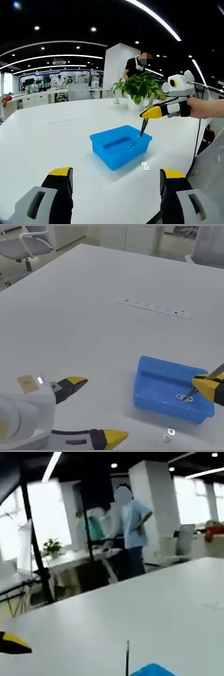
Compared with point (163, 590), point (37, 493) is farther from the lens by 3.22 meters.
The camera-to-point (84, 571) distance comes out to 2.70 meters.
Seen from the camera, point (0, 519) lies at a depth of 3.64 meters.
